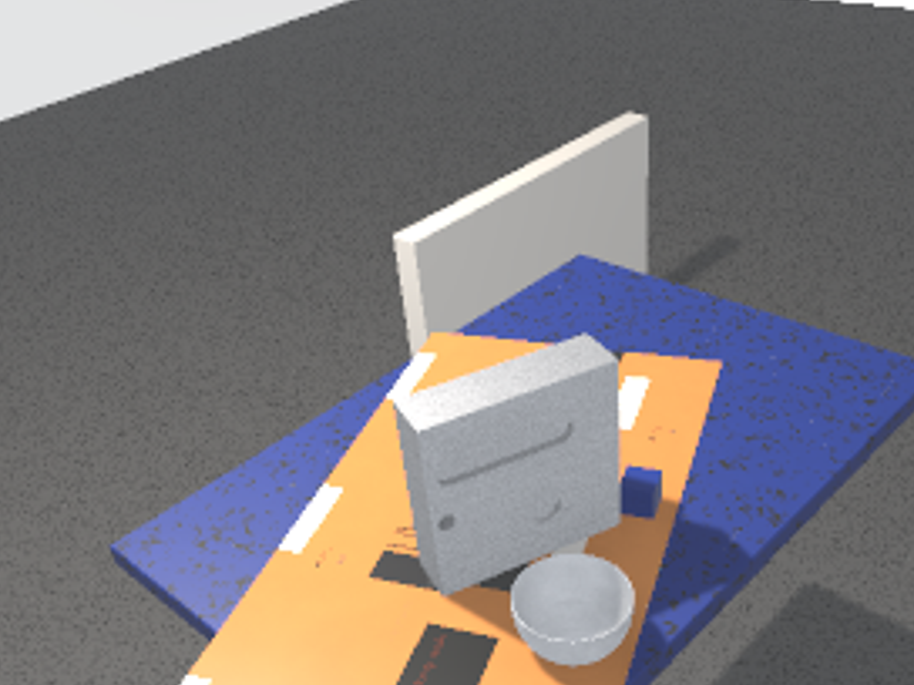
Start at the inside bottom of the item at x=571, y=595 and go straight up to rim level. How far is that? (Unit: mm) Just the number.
45
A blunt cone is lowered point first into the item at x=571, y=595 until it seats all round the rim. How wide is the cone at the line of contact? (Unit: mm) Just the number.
105
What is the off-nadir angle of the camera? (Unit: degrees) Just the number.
59
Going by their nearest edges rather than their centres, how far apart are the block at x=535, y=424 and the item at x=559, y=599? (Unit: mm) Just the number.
49
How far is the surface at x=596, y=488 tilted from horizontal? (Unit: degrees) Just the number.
90
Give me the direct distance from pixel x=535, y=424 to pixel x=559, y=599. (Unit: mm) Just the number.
169
